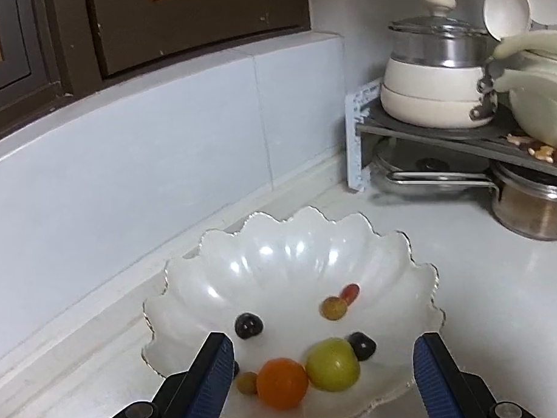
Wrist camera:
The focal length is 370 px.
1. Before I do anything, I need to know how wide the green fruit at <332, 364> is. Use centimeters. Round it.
4 cm.
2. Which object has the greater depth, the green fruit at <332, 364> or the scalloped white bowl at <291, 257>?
The scalloped white bowl.
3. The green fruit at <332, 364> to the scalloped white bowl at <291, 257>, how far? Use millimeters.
173 mm.
